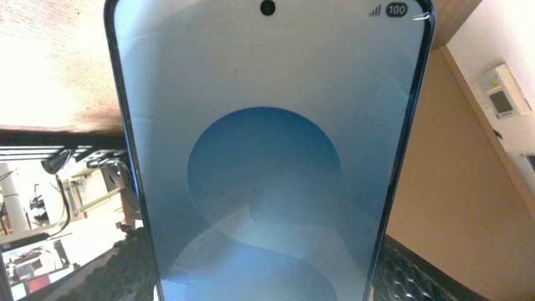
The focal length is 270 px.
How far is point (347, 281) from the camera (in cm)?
8.9
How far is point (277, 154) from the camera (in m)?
0.073
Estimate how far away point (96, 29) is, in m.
0.250
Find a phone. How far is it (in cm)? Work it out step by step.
Location: (268, 84)
Edges: (129, 150), (404, 150)
Span in pixels = 404 - 129 = 275 px
Actual span ~ 7.4 cm
Depth = focal length * actual span / span in pixels = 270 * 7.4 / 275 = 7.3 cm
